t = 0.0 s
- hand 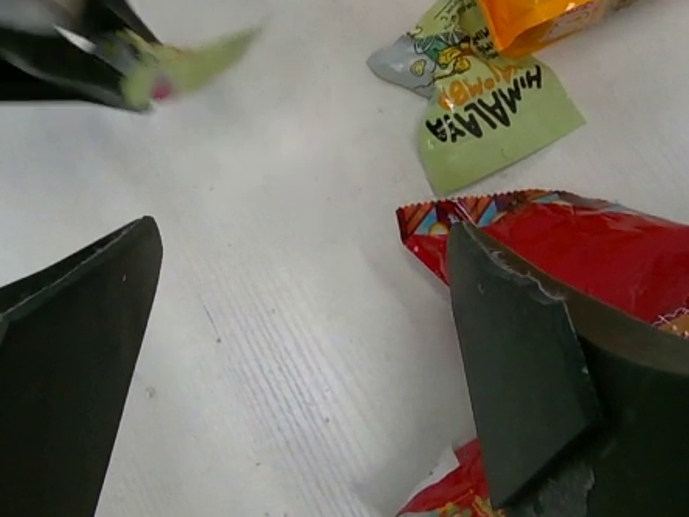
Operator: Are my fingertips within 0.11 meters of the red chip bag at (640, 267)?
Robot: No.
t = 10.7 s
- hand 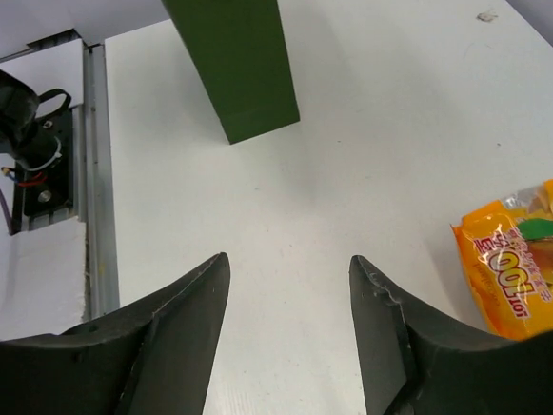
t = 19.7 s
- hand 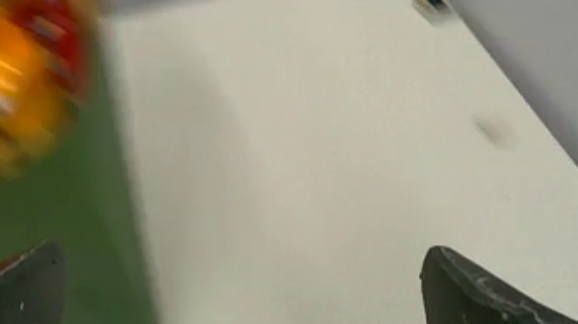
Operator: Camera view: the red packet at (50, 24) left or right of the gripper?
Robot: Left.
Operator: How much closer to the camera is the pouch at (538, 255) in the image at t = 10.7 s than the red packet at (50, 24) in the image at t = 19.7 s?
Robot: 0.052 meters.
